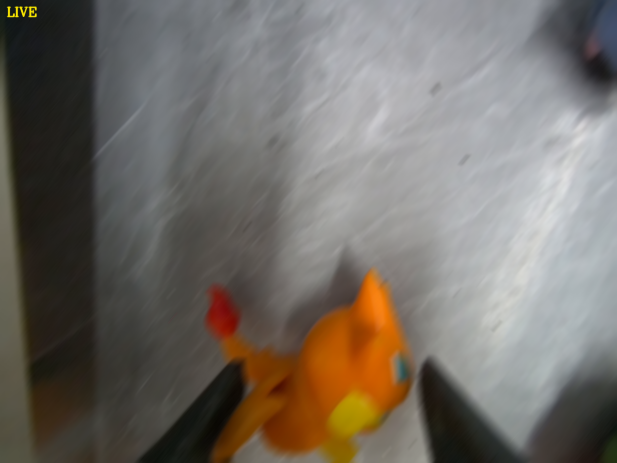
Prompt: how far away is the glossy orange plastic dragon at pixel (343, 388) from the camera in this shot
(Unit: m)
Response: 0.08 m.

